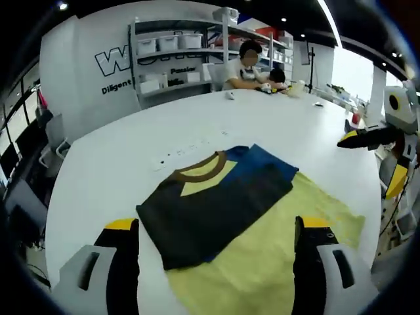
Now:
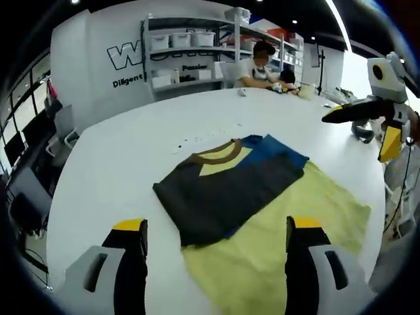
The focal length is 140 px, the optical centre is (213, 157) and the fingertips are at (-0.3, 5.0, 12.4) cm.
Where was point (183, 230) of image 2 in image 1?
[165, 255]
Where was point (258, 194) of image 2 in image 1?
[242, 213]
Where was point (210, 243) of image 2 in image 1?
[192, 266]
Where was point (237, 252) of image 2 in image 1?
[219, 275]
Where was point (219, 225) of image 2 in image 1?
[200, 249]
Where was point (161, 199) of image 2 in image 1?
[144, 222]
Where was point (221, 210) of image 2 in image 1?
[203, 234]
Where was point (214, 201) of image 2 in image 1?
[196, 223]
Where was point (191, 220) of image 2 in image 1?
[173, 245]
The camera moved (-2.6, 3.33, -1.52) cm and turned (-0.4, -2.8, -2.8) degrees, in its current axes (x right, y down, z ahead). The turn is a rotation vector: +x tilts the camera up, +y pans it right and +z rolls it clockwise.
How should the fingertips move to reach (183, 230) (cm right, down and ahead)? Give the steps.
In image 1: (165, 255)
Lens distortion: too large to triangulate
Estimated depth ≈ 18.0 cm
Right of the camera ≈ -4.3 cm
Down from the camera ≈ 10.6 cm
From the fingertips = (right, down, depth) − fingertips = (-4.3, 10.6, 18.0) − (-0.3, 5.0, 12.4) = (-4.0, 5.6, 5.6) cm
Between the fingers? no
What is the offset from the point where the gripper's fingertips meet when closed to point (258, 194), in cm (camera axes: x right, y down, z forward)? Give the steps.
In image 1: (242, 213)
Lens distortion: too large to triangulate
Estimated depth ≈ 24.0 cm
Right of the camera ≈ 8.2 cm
Down from the camera ≈ 6.8 cm
From the fingertips = (right, down, depth) − fingertips = (8.2, 6.8, 24.0) − (-0.3, 5.0, 12.4) = (8.5, 1.8, 11.6) cm
Between the fingers? no
